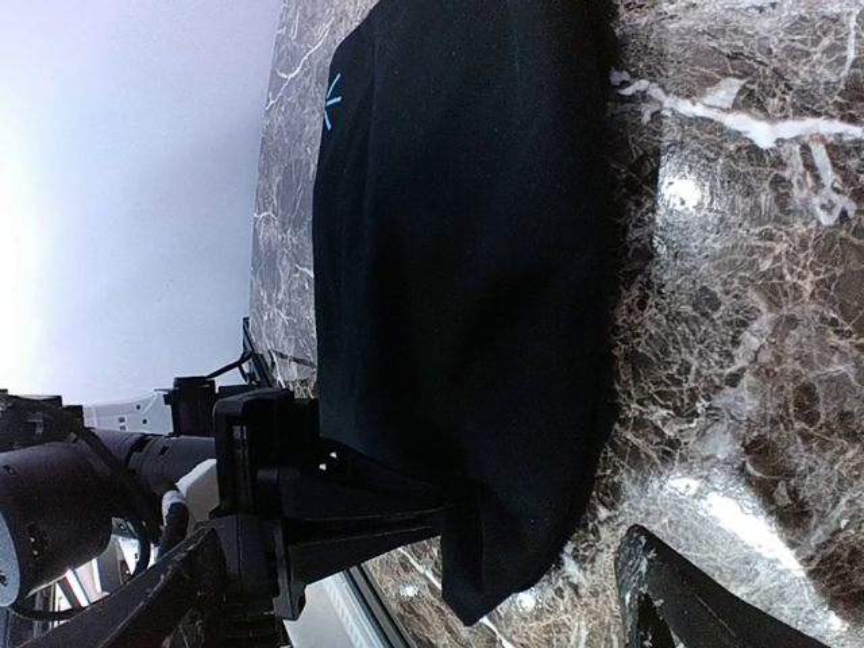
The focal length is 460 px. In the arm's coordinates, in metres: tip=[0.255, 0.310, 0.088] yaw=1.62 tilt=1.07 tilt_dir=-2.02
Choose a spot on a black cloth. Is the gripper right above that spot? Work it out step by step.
Black cloth: pixel (461, 223)
Going straight down, the gripper lands at: (626, 482)
Offset right in the image ≈ -0.059 m
Offset up in the image ≈ 0.089 m
Image right, in the arm's axes = (cos(yaw), sin(yaw)) = (cos(1.62), sin(1.62)) = (-0.049, 0.999)
Image up, in the arm's axes = (-sin(yaw), cos(yaw)) = (-0.999, -0.049)
Move = offset right · image right + offset up · image up = -0.059 · (-0.049, 0.999) + 0.089 · (-0.999, -0.049) = (-0.086, -0.063) m
Target = tip + move = (0.255, 0.310) + (-0.086, -0.063) = (0.169, 0.247) m
Distance to move = √((-0.086)² + (-0.063)²) = 0.107 m
Lined up (within 0.02 m)? 0.107 ≥ 0.02, so no
